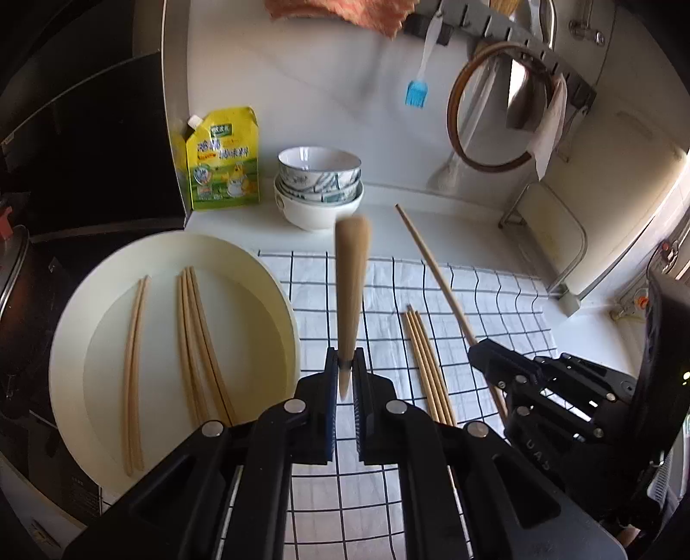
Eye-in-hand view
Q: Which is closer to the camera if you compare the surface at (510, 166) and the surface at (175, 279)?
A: The surface at (175, 279).
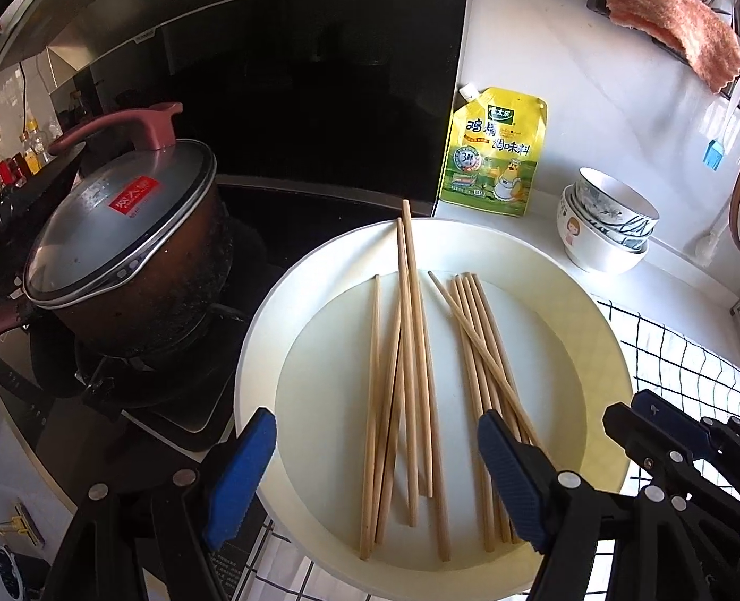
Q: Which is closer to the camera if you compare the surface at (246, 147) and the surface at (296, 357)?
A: The surface at (296, 357).
